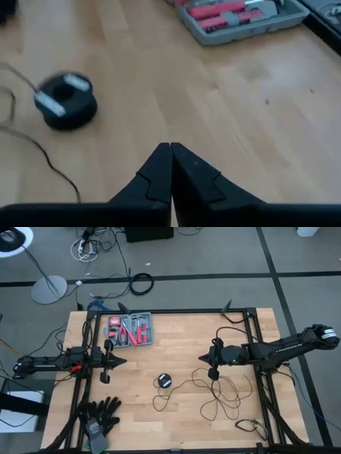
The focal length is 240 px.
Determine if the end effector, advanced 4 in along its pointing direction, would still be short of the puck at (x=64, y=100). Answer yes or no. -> yes
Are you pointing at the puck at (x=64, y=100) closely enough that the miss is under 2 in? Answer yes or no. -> no
